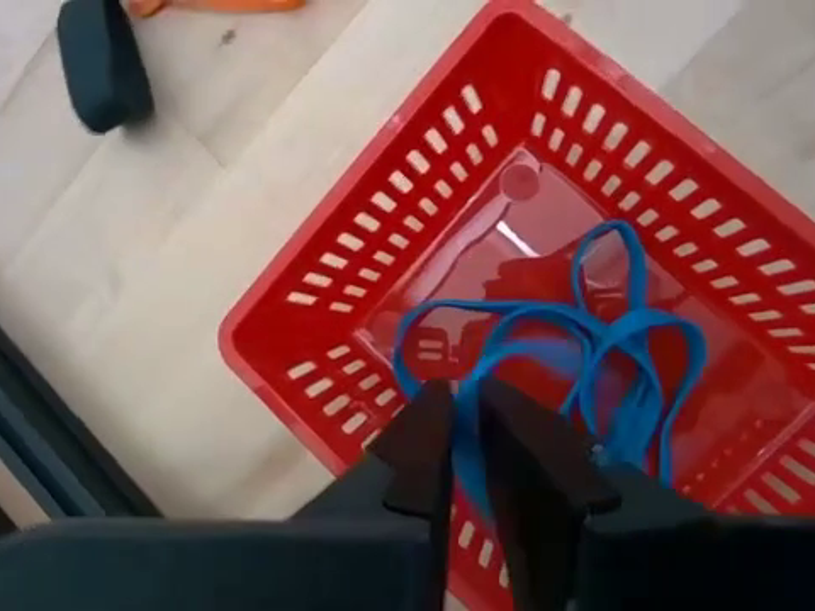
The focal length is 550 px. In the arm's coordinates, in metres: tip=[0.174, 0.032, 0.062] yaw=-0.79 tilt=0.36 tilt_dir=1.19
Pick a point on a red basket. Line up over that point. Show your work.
Red basket: pixel (370, 272)
Spot straight below the gripper: (474, 365)
Offset right in the picture ≈ -0.032 m
Offset up in the picture ≈ 0.030 m
Picture right, in the arm's axes = (cos(yaw), sin(yaw)) = (cos(-0.79), sin(-0.79)) = (0.704, -0.710)
Picture up, in the arm's axes = (-sin(yaw), cos(yaw)) = (0.710, 0.704)
Move = offset right × picture right + offset up × picture up = -0.032 × (0.704, -0.710) + 0.030 × (0.710, 0.704) = (-0.001, 0.044) m
Goal = tip + move = (0.174, 0.032) + (-0.001, 0.044) = (0.173, 0.076) m
Length of the move = √((-0.001)² + 0.044²) = 0.044 m
Lined up before moving (within 0.02 m)? 0.044 ≥ 0.02, so no
